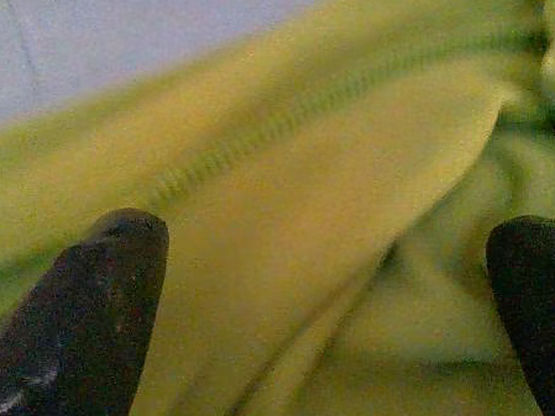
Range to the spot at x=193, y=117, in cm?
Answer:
12.7
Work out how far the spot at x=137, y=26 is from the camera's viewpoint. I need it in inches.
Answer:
9.6
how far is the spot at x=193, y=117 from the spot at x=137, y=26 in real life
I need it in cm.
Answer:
14.2
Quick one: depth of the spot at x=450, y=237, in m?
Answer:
0.098
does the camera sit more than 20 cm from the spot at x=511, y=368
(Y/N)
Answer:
N
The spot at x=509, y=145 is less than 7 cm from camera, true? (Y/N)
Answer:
N
